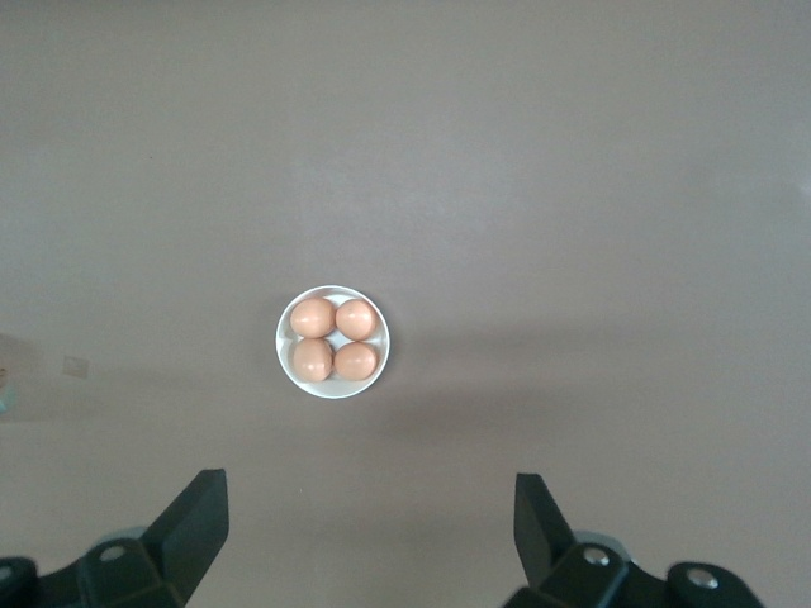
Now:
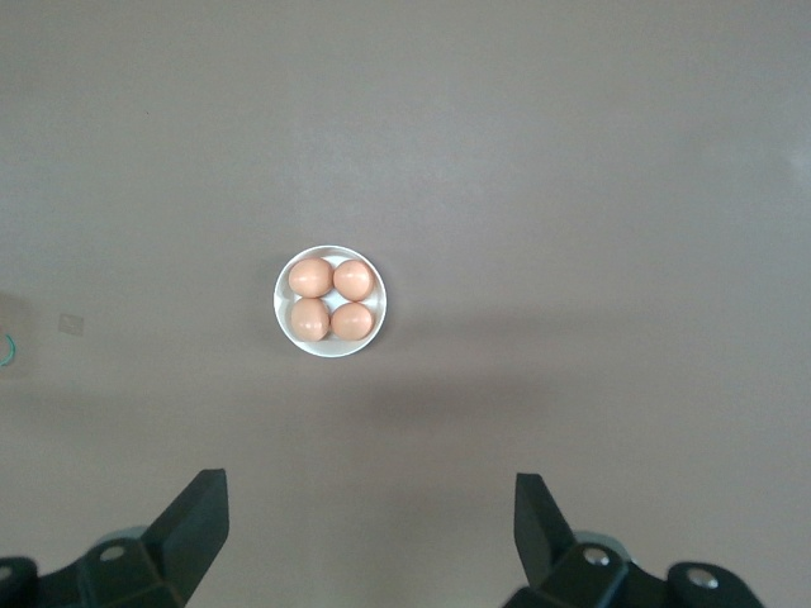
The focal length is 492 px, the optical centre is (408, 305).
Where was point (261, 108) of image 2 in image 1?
[262, 149]
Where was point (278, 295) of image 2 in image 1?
[280, 337]
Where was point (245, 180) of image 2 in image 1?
[247, 221]
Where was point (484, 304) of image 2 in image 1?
[490, 341]
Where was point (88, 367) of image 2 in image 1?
[91, 410]
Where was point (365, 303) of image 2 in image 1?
[368, 342]
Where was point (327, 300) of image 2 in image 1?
[330, 340]
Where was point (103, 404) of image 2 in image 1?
[106, 447]
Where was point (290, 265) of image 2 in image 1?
[292, 306]
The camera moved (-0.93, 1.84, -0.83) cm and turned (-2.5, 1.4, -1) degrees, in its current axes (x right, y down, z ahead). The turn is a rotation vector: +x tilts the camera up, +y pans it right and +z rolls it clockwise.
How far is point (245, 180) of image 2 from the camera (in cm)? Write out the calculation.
Match in image 1: (247, 221)
Lens distortion: small
Corrected for the turn = (247, 221) rotated by (2.5, -1.4, 1) degrees = (234, 195)
Shift in y = 195 - 180 = 15 px
Pixels from centre = 195 - 305 = -110 px
Depth = (focal length × move down - pixels from centre × move ahead) / shift = (492 × 1.84 - (-110) × (-0.83)) / 15 = (905.28 - 91.3) / 15 = 813.98 / 15 = 54.3 cm
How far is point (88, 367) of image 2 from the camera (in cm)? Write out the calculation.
Match in image 1: (91, 410)
Lens distortion: small
Corrected for the turn = (91, 410) rotated by (2.5, -1.4, 1) degrees = (75, 384)
Shift in y = 384 - 367 = 17 px
Pixels from centre = 384 - 305 = 79 px
Depth = (focal length × move down - pixels from centre × move ahead) / shift = (492 × 1.84 - 79 × (-0.83)) / 17 = (905.28 - (-65.57)) / 17 = 970.85 / 17 = 57.1 cm
